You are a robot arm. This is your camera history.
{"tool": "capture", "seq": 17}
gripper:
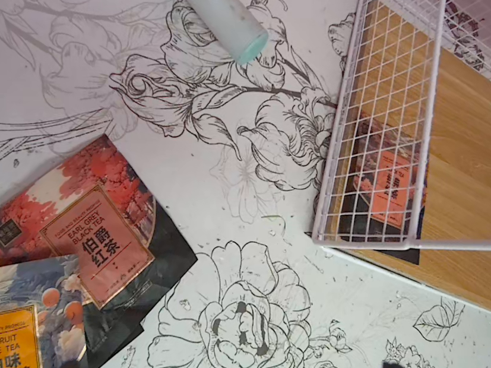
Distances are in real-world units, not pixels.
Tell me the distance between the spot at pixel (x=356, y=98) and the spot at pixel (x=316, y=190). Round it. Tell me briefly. ~7 centimetres
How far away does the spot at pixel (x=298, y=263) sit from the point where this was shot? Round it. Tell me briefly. 28 centimetres or so.
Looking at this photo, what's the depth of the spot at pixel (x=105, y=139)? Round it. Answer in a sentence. It's about 22 centimetres away.
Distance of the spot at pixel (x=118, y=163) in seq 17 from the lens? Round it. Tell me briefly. 23 centimetres or so.
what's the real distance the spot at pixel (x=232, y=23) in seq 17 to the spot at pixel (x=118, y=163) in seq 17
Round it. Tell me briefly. roughly 10 centimetres
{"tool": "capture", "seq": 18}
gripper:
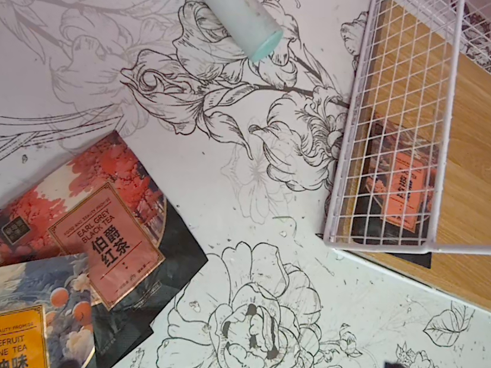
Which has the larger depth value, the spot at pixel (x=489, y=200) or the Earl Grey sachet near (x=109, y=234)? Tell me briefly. Looks like the spot at pixel (x=489, y=200).
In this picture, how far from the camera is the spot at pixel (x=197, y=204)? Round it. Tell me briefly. Maybe 24 centimetres.
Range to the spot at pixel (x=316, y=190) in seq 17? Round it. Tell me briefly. Maybe 29 centimetres.
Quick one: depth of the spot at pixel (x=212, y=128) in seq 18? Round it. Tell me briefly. About 25 centimetres.
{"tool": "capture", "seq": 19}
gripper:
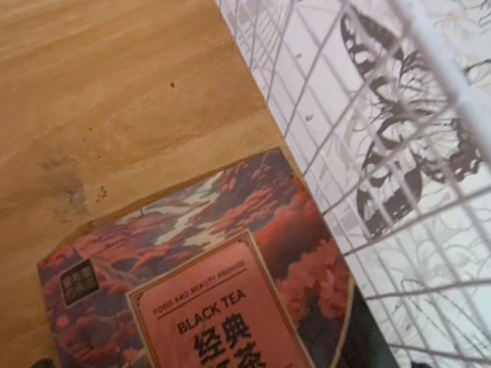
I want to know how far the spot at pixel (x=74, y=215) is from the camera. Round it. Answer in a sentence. It's about 12 centimetres away.
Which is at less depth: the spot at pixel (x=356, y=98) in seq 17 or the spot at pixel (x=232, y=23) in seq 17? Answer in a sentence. The spot at pixel (x=232, y=23) in seq 17 is nearer.
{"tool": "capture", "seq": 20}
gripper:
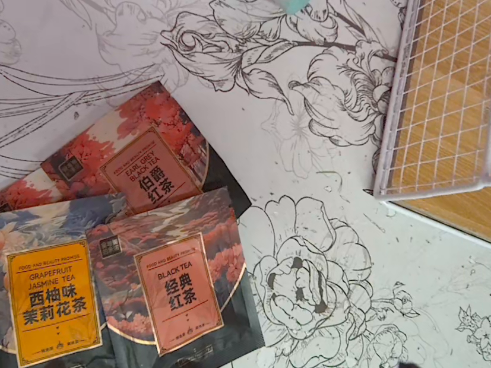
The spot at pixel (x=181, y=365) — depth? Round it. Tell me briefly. Maybe 21 centimetres.
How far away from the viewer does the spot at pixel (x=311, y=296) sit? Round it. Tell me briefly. Close to 25 centimetres.
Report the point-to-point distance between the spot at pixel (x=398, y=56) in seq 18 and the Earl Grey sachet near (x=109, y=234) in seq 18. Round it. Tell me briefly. Somewhere around 25 centimetres.
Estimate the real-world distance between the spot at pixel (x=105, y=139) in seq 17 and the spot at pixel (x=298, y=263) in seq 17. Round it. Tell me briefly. About 15 centimetres, straight-line.
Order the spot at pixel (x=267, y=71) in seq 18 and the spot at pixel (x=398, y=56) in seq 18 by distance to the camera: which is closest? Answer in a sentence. The spot at pixel (x=267, y=71) in seq 18 is closer.
